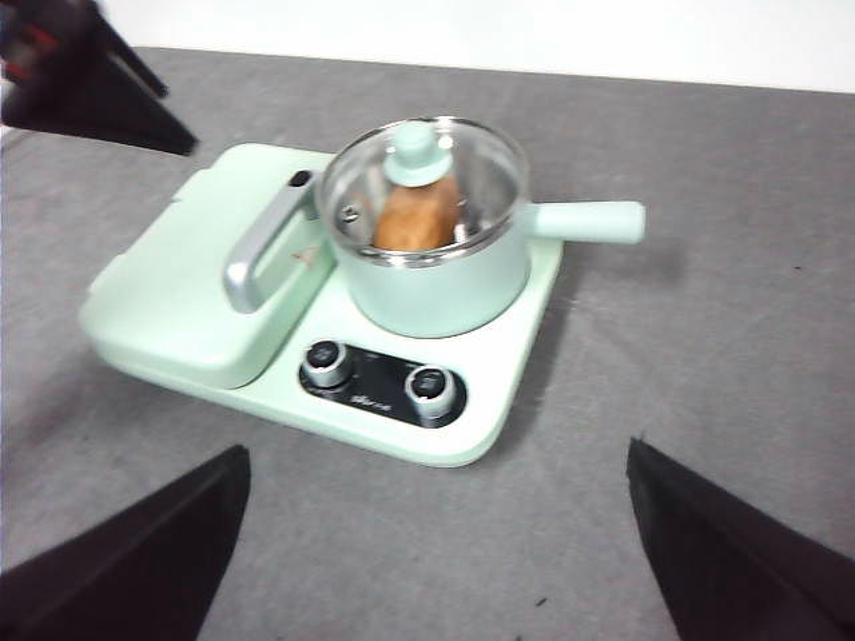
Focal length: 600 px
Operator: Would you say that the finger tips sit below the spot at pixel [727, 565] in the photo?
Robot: no
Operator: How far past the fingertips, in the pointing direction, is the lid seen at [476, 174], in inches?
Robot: 15.0 inches
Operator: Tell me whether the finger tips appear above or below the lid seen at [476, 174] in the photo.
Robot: below
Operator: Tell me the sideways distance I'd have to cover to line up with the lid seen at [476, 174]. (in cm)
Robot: 3.0 centimeters to the right
